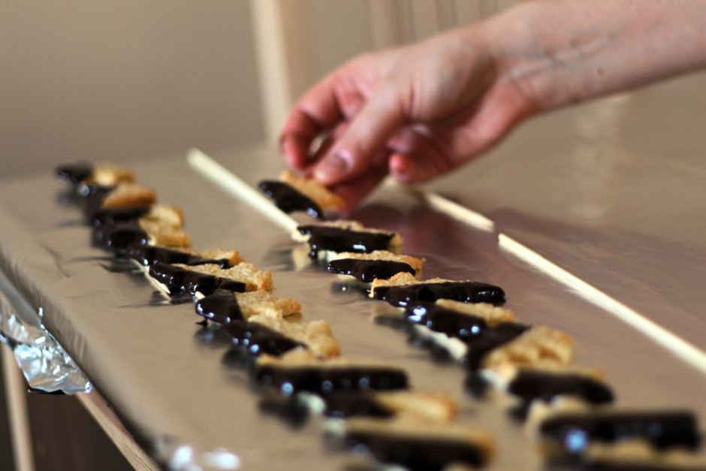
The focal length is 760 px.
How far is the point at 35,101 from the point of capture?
116 inches

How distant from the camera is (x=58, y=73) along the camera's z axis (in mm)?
2982

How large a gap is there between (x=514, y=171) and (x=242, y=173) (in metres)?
0.50

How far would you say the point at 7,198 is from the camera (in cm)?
135

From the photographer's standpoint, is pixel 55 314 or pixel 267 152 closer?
pixel 55 314

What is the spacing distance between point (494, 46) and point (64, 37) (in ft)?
7.15

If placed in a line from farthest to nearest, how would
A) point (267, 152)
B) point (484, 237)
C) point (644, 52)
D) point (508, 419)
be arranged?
point (267, 152) → point (644, 52) → point (484, 237) → point (508, 419)

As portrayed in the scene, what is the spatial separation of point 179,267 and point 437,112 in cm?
62

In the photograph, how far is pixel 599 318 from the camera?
76cm

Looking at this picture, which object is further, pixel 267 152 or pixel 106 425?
pixel 267 152

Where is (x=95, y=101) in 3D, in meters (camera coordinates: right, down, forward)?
(-1.05, -0.55, 3.09)

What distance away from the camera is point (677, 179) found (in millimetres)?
1218

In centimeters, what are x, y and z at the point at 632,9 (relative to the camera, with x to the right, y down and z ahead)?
(46, -37, 126)

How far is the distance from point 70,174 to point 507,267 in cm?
87

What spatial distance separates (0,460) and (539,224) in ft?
3.58

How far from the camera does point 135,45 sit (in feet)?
10.3

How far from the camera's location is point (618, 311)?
0.77m

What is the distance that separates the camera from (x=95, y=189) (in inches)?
51.5

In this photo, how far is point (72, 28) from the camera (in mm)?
2982

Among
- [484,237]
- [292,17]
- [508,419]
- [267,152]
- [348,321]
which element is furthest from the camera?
[292,17]

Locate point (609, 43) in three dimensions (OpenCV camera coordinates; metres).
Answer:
(0.43, -0.33, 1.28)

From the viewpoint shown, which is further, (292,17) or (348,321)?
(292,17)

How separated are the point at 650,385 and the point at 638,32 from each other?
814 mm
